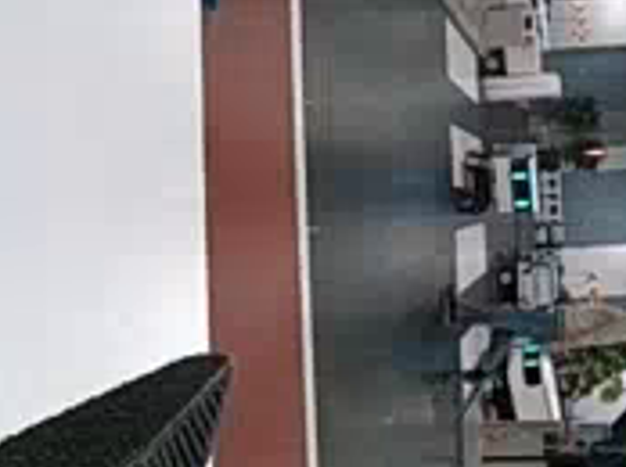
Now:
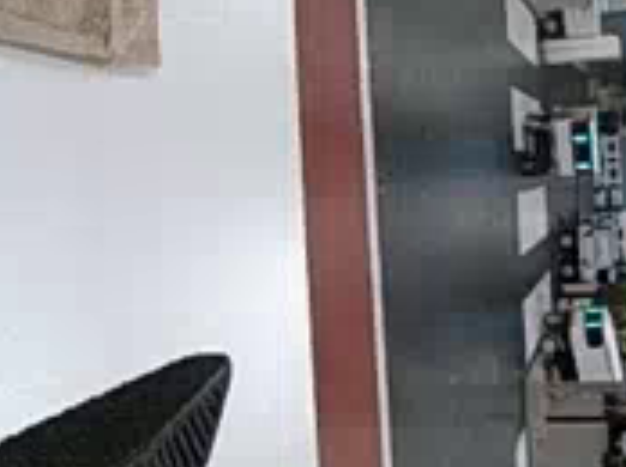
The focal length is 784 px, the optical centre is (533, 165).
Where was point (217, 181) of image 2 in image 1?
[112, 240]
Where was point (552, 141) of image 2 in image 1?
[491, 178]
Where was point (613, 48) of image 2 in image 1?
[554, 86]
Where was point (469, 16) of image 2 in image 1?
[410, 53]
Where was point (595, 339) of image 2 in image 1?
[533, 378]
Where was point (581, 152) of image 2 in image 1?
[520, 189]
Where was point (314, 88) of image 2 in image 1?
[247, 124]
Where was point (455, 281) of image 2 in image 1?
[389, 320]
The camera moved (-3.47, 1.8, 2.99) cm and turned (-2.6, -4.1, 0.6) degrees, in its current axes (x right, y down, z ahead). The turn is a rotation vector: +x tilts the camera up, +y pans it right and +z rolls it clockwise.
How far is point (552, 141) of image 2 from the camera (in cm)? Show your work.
In image 1: (491, 178)
Lens distortion: small
Corrected for the turn = (491, 178) rotated by (2.6, 4.1, -0.6) degrees = (547, 143)
Parallax in x = 547 - 552 = -5 px, too small to triangulate
Depth ≈ 711.9 cm
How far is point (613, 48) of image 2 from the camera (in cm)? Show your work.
In image 1: (554, 86)
Lens distortion: small
Corrected for the turn = (554, 86) rotated by (2.6, 4.1, -0.6) degrees = (610, 49)
Parallax in x = 610 - 613 = -3 px, too small to triangulate
Depth ≈ 895.9 cm
